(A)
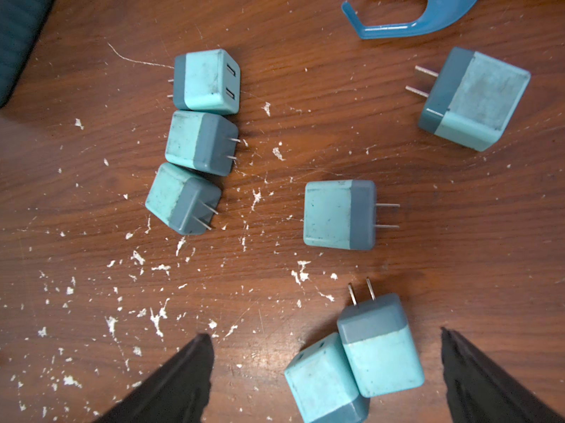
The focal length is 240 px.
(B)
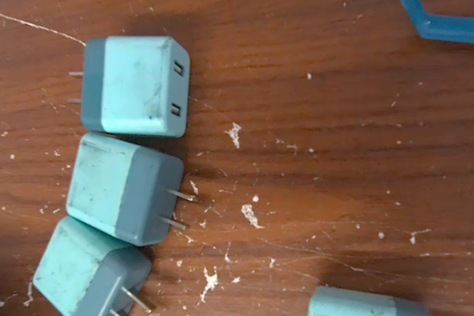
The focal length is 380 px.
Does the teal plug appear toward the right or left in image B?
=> left
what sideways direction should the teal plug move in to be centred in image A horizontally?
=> right
